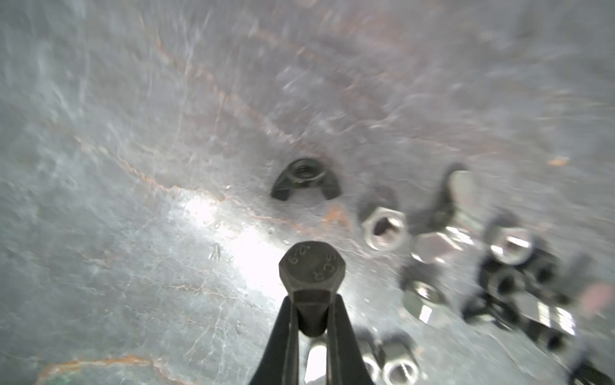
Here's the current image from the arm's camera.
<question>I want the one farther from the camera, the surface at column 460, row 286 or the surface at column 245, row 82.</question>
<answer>the surface at column 460, row 286</answer>
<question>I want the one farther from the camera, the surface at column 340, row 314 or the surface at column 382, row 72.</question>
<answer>the surface at column 382, row 72</answer>
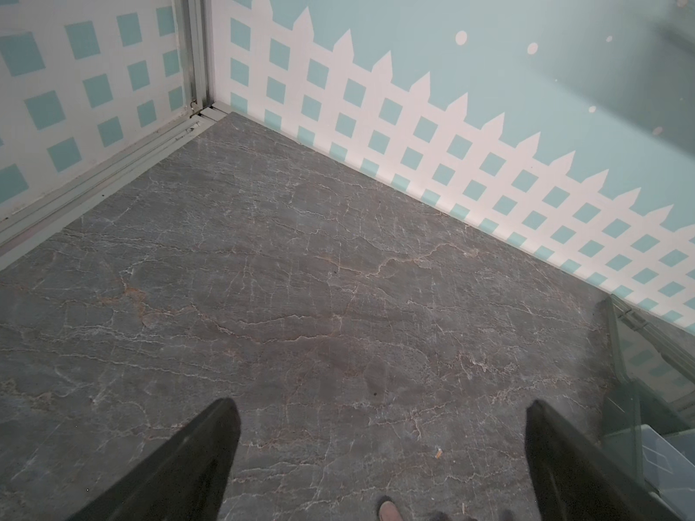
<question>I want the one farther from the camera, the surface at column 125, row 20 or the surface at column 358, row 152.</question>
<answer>the surface at column 358, row 152</answer>
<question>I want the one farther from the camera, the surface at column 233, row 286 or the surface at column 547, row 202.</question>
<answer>the surface at column 547, row 202</answer>
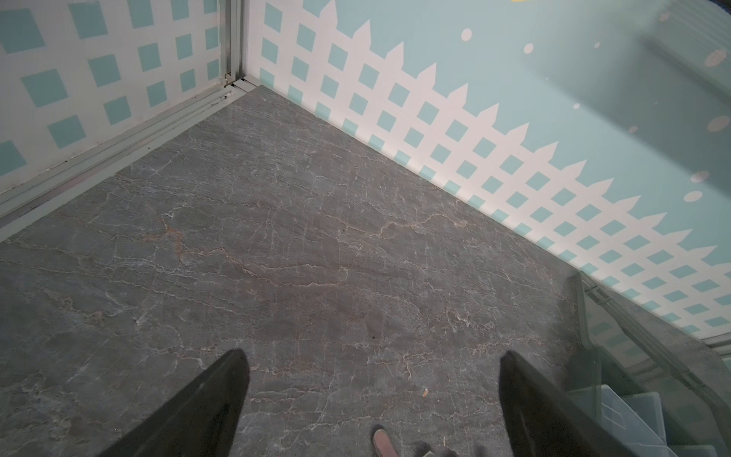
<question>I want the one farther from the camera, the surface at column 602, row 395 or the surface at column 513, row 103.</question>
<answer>the surface at column 513, row 103</answer>
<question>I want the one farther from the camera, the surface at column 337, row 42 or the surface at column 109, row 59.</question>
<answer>the surface at column 337, row 42</answer>
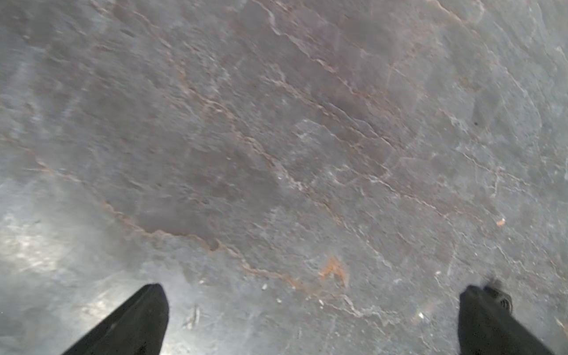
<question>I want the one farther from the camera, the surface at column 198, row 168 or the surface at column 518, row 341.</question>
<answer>the surface at column 198, row 168</answer>
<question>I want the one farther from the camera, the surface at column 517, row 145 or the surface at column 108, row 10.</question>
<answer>the surface at column 517, row 145</answer>
